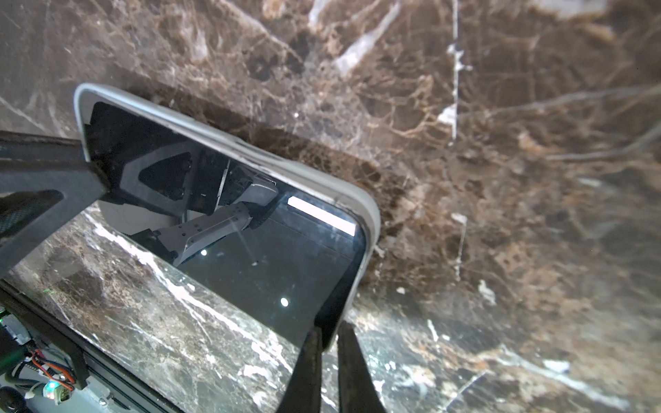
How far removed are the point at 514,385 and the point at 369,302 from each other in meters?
0.063

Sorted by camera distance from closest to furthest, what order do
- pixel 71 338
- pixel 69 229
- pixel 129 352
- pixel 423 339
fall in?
pixel 423 339 < pixel 69 229 < pixel 129 352 < pixel 71 338

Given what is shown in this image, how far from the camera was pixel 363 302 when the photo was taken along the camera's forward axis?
103mm

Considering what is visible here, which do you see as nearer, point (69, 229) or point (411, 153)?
point (411, 153)

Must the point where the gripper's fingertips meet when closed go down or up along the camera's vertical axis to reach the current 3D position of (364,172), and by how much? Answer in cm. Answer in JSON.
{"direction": "up", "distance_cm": 6.1}

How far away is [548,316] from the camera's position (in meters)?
0.079

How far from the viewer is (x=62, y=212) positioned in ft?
0.355

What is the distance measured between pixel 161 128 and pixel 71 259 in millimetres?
185

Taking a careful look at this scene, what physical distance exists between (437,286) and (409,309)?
0.016 meters

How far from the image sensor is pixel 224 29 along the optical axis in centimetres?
8.5

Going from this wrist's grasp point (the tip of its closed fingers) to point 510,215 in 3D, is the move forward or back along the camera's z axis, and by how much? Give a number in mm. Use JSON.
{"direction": "back", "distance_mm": 21}

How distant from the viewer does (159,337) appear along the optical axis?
0.184 meters

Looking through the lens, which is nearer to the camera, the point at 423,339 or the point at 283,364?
the point at 423,339

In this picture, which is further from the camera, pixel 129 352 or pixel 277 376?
pixel 129 352

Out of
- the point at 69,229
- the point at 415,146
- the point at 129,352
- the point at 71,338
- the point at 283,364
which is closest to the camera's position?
the point at 415,146

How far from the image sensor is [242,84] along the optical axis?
89 mm

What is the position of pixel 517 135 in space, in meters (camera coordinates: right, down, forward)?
(0.054, -0.019, 0.066)

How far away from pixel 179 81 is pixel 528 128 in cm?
12.8

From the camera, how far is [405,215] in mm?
84

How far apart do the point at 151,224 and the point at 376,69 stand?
4.93 inches

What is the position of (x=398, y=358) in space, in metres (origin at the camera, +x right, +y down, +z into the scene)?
(0.031, 0.066, 0.107)

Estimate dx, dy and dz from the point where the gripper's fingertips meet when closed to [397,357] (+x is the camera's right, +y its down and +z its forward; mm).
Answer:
(32, 15, 13)

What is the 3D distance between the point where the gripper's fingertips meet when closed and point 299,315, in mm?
15

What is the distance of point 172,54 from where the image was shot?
9.5 centimetres

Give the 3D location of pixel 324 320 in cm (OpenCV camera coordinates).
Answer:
(-0.3, 4.5, 9.6)

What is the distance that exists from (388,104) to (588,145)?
2.13 inches

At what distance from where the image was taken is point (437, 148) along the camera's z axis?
74 mm
